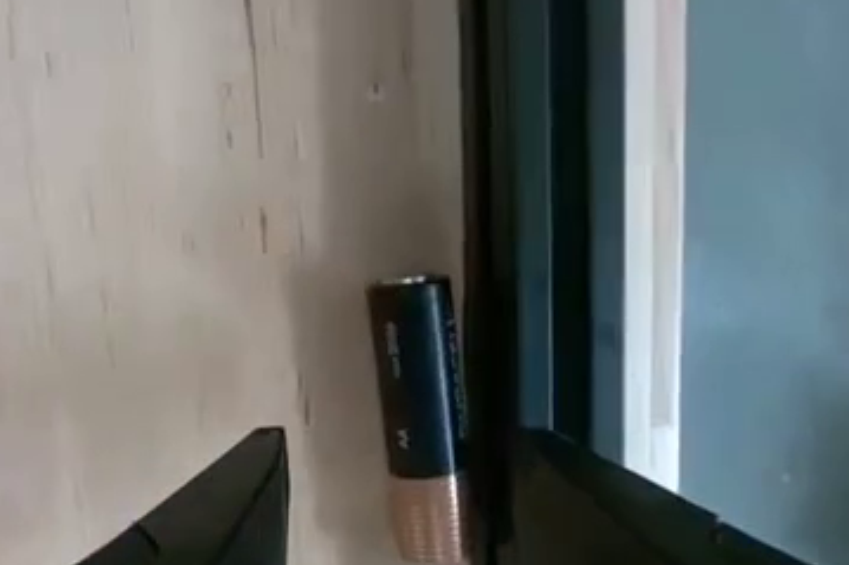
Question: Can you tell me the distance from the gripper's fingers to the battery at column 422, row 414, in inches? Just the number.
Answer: 0.8

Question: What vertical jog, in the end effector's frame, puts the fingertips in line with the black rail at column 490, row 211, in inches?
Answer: up 1.1

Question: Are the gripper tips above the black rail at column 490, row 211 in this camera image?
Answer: nope

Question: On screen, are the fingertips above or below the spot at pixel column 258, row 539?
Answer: above

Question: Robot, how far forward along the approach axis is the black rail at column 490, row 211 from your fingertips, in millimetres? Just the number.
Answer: 36

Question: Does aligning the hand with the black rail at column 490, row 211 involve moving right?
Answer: yep

